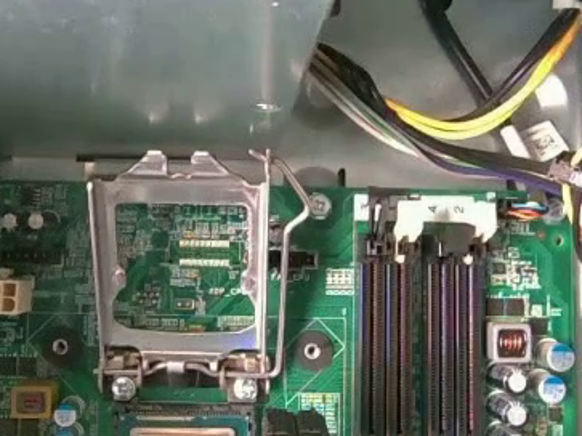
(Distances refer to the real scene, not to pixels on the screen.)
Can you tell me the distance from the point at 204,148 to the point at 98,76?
73 mm

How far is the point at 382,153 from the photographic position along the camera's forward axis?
0.20m

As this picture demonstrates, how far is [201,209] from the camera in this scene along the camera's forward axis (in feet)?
0.62

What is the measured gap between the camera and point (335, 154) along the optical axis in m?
0.20

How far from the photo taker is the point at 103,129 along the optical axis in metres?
0.15

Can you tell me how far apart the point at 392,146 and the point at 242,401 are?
9.2cm

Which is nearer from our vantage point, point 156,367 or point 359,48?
point 156,367

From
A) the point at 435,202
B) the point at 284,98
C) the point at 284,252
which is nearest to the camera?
the point at 284,98

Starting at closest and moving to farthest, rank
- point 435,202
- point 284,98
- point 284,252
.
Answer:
point 284,98 < point 284,252 < point 435,202

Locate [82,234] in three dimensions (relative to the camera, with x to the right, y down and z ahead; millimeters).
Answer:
(-63, 5, 188)

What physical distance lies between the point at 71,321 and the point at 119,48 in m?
0.12

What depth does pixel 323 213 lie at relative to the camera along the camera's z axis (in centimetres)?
19.1

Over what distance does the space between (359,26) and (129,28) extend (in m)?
0.14

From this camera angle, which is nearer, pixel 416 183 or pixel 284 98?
pixel 284 98

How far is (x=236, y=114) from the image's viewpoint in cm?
13.2

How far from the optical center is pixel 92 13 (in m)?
0.07

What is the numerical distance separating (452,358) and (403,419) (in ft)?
0.07

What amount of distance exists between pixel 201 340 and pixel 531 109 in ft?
0.43

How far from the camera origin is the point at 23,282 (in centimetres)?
17.8

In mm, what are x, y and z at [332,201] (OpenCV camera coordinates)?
(12, -5, 195)

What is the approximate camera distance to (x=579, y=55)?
21.2cm

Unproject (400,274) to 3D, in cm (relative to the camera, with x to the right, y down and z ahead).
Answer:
(3.2, 1.7, 19.0)

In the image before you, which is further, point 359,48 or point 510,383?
point 359,48
